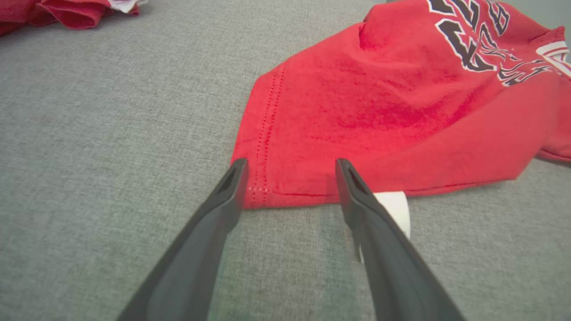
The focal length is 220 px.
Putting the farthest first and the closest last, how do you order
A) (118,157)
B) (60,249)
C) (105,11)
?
(105,11), (118,157), (60,249)

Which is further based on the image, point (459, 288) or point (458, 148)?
point (458, 148)

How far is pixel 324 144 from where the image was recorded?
128 millimetres

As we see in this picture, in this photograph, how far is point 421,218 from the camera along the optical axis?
113 mm

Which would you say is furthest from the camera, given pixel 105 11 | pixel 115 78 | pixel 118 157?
pixel 105 11

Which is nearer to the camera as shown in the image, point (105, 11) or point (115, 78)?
point (115, 78)

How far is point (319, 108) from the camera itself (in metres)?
0.135

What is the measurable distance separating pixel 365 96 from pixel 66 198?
0.554 ft

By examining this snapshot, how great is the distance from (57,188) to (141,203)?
4.3 centimetres

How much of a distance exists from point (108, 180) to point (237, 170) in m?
0.068

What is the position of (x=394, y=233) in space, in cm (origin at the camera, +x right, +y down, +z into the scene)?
(3.4, 2.5, 6.8)

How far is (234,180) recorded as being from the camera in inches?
3.53

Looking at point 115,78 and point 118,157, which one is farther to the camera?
point 115,78

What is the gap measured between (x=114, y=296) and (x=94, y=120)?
9.5cm

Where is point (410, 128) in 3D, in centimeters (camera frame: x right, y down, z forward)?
(8.1, -1.7, 14.1)

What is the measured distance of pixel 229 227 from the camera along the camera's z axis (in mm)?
81

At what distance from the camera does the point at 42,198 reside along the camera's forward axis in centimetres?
9.7

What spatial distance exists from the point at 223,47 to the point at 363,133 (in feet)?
0.411

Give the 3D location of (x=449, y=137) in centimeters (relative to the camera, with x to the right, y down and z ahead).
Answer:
(9.6, -0.9, 12.6)

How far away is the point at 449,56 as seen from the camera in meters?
0.161

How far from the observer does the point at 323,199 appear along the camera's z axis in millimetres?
112

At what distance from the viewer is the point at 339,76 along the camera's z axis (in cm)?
14.0

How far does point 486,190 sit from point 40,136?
10.14 inches
